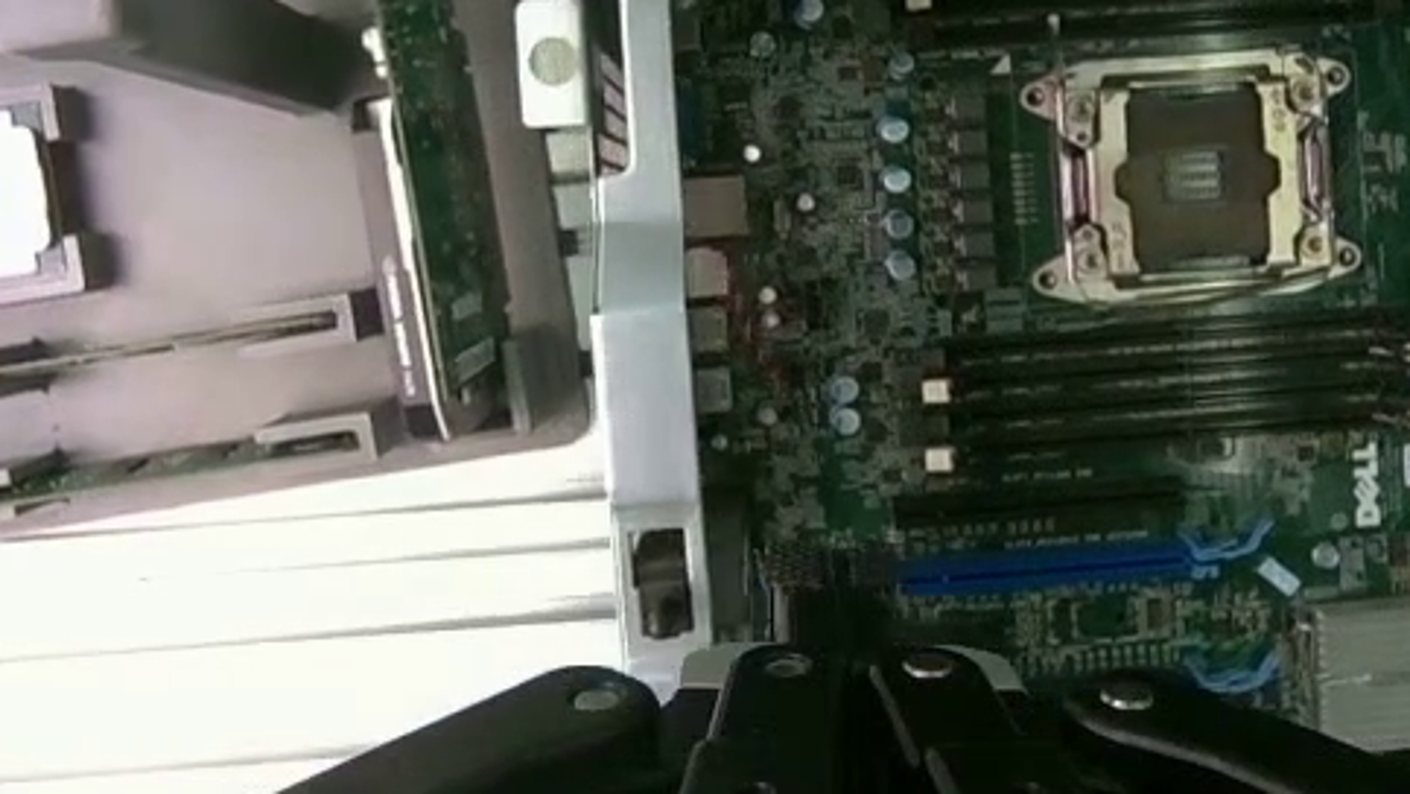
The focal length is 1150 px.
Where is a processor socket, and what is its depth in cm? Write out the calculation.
Position in the image: (1195, 194)
Edges: (1057, 186), (1328, 168)
Size in pixels = sqrt((1328 - 1057)**2 + (186 - 168)**2) = 272 px
True size ~ 8.4 cm
Depth = focal length * true size / size in pixels = 1150 * 8.4 / 272 = 35.5 cm
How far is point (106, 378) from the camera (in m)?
0.36
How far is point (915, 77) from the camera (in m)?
0.35
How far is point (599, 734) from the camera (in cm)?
9.5
